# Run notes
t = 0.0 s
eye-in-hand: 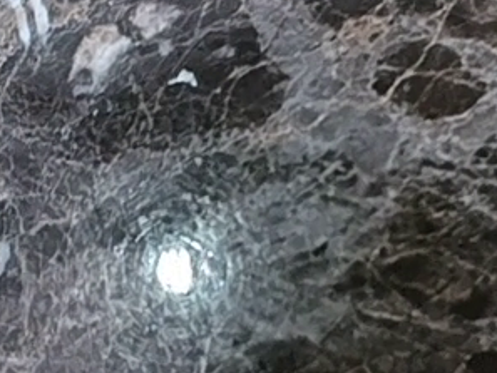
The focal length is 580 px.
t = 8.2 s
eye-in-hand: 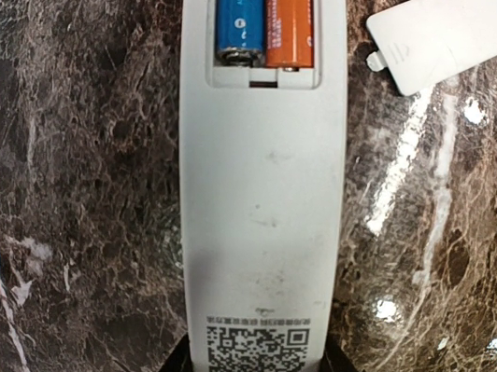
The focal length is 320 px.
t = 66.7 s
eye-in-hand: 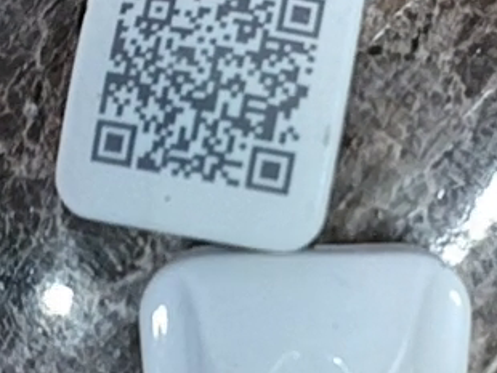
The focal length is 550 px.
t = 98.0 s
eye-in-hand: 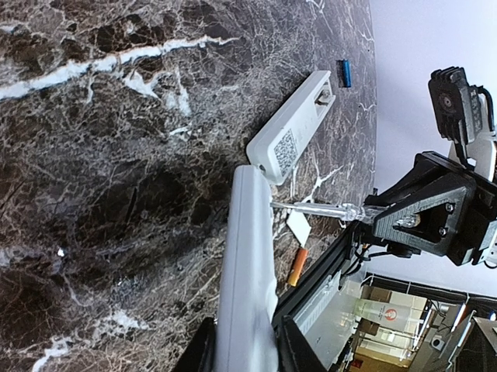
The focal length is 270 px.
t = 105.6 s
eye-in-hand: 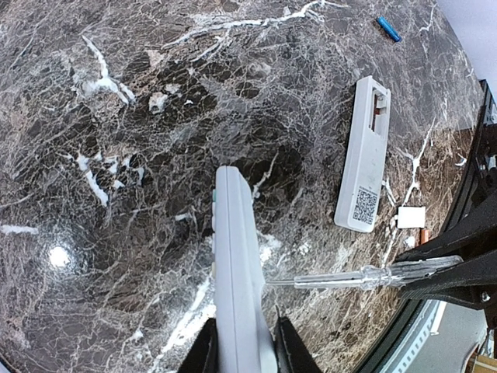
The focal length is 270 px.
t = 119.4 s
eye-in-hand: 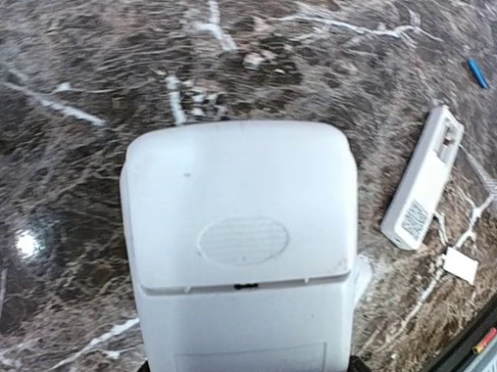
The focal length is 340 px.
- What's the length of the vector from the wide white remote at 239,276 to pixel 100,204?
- about 0.165 m
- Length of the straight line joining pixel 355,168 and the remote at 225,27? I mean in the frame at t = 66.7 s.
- about 0.034 m
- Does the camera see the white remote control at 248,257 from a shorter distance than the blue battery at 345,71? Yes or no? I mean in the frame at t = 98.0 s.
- yes
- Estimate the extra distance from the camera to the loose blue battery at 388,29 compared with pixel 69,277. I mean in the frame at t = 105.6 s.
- about 0.116 m
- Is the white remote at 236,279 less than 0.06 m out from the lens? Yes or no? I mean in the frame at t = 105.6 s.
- no
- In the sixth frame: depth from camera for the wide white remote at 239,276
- about 0.072 m
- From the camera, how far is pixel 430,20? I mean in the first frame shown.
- about 0.101 m
